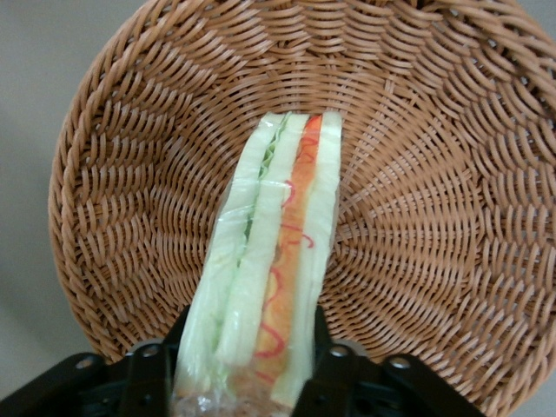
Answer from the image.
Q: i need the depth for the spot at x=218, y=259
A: The depth is 14.0 cm.
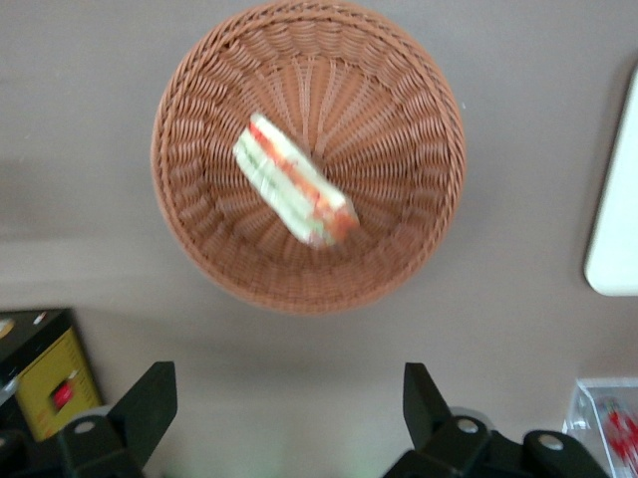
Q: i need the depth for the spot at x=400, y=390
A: The depth is 52.1 cm.
